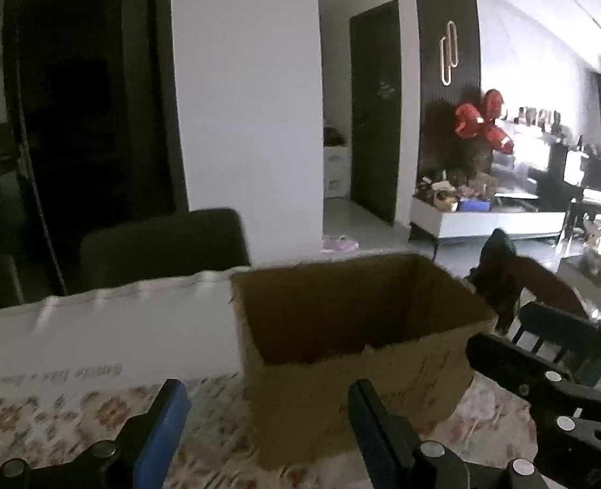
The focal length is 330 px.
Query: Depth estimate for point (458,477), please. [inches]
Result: 2.3 inches
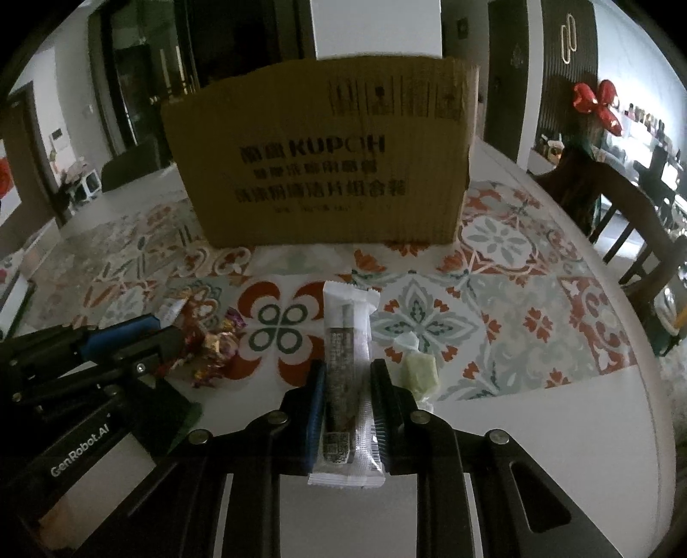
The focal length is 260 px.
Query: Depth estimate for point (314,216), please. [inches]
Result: 7.9 inches
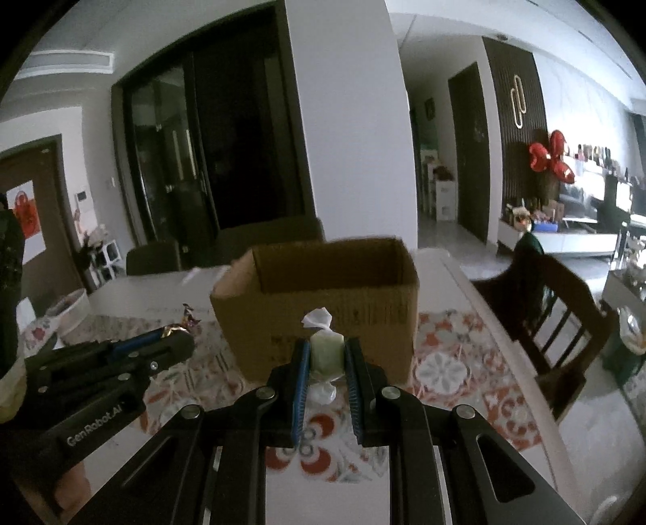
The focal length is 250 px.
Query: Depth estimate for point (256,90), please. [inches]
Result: 48.4 inches
